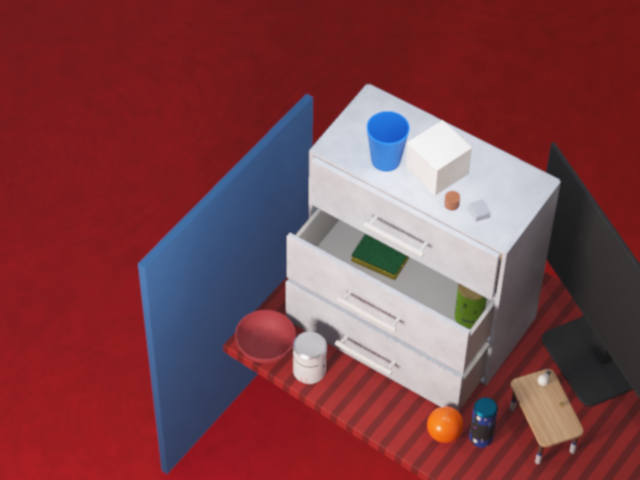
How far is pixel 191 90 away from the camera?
588.4 centimetres

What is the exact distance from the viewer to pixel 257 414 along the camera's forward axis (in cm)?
518.9

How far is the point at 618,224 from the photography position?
220.12 inches

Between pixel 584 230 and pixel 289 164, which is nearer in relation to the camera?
pixel 584 230

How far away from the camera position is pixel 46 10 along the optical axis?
6.079m

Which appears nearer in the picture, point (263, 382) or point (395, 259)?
point (395, 259)

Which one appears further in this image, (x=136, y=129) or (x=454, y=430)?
(x=136, y=129)

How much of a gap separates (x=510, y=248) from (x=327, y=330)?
0.587m

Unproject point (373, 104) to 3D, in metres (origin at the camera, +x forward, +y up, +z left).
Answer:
(4.117, 0.295, -0.116)

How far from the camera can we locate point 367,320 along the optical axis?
164.40 inches

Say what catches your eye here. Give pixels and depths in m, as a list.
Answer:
- block [479,210]: 3.925 m
- monitor [596,290]: 4.170 m

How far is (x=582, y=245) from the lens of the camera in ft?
13.633

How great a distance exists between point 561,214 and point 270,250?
0.957 m

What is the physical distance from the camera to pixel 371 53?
5984 millimetres

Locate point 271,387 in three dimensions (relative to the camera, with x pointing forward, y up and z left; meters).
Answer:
(5.242, -0.408, 0.134)

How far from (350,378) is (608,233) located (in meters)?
0.698

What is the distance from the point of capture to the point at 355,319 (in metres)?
4.197

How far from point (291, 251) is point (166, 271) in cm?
39.8
